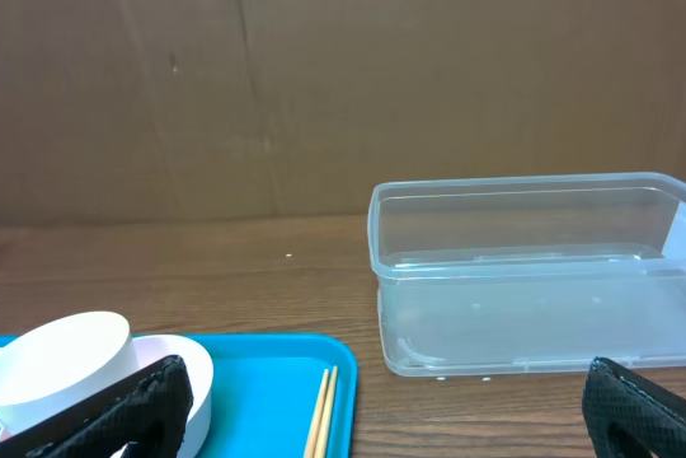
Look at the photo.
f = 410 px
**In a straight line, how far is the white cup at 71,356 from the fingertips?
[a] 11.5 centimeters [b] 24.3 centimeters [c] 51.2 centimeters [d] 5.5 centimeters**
[b]

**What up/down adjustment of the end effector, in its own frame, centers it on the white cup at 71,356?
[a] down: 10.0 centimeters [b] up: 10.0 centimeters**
[a]

